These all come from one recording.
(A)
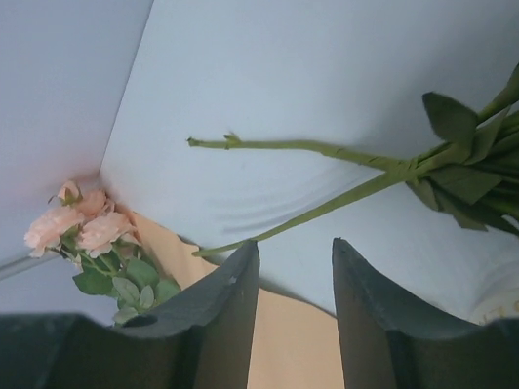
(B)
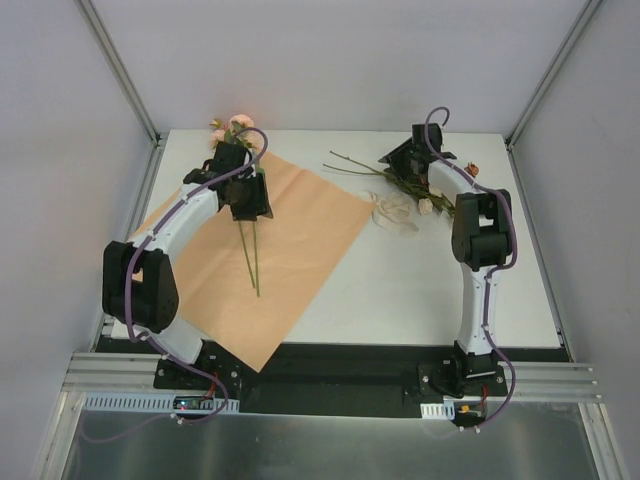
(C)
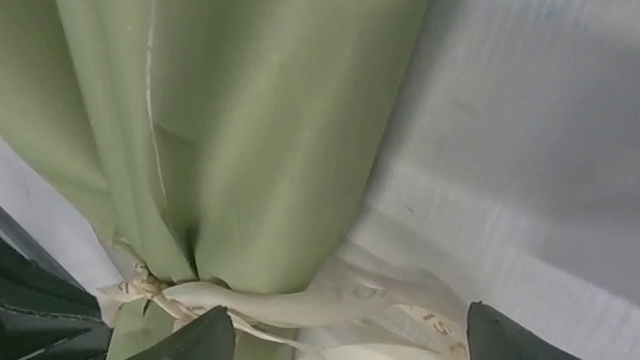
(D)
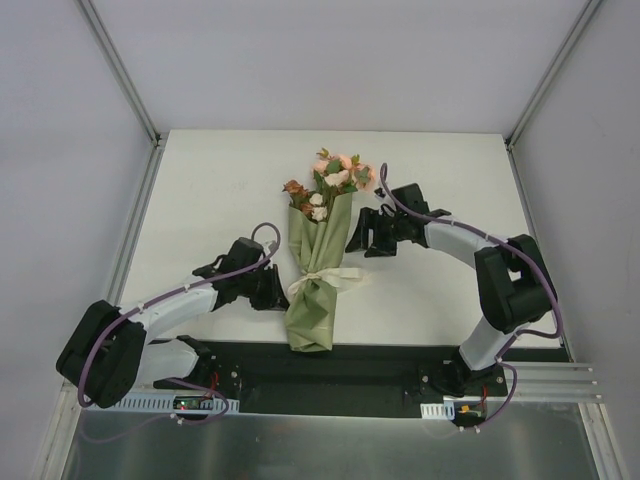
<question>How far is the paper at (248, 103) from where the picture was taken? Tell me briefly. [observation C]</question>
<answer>Around 164 millimeters.</answer>
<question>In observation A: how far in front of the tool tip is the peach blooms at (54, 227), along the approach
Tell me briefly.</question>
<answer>Something like 179 millimeters.</answer>
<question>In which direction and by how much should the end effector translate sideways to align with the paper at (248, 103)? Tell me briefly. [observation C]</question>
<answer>Best guess: 32 millimeters to the left.</answer>
